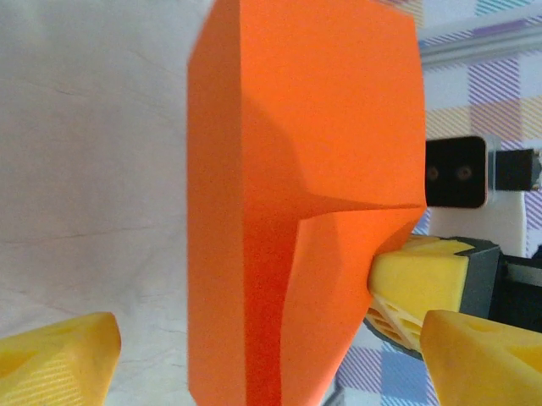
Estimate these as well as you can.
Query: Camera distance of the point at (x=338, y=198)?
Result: The z-distance from the camera to the point at (x=338, y=198) is 0.117 meters.
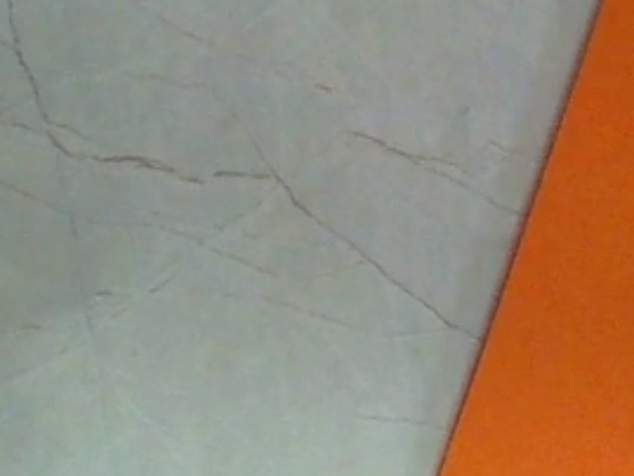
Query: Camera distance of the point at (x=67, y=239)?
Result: The z-distance from the camera to the point at (x=67, y=239) is 0.155 meters.
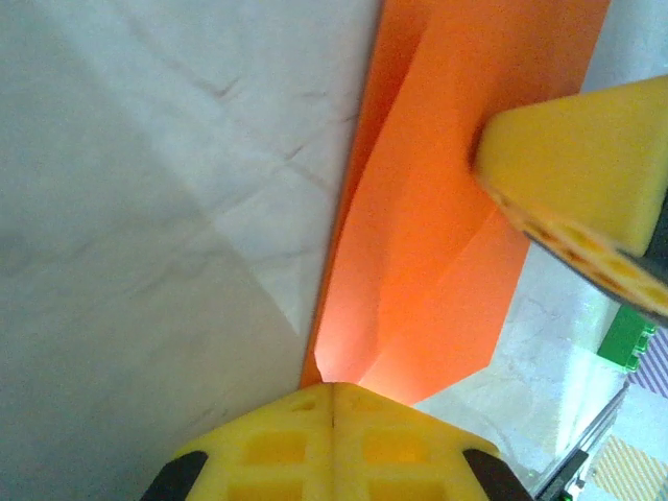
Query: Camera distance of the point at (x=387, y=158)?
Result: The z-distance from the camera to the point at (x=387, y=158) is 0.081 meters.
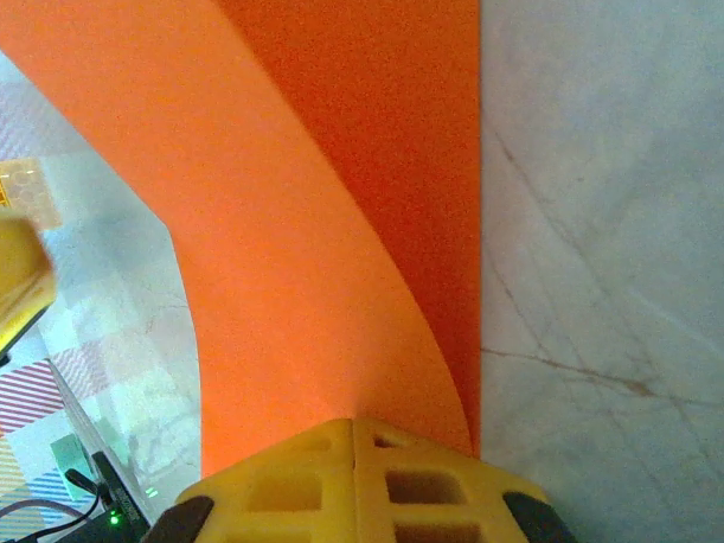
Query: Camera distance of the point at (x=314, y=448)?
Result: The z-distance from the camera to the point at (x=314, y=448) is 0.069 meters.
